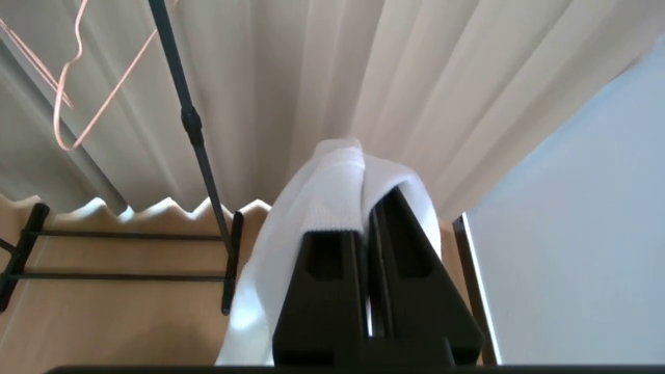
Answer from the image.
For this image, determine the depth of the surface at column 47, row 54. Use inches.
29.5 in
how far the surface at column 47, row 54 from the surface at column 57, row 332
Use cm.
92.2 cm
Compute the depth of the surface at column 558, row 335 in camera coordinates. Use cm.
97.6 cm
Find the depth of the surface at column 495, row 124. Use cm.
101.3 cm
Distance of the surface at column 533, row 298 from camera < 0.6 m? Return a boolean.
false
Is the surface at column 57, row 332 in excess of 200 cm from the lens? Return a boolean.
false
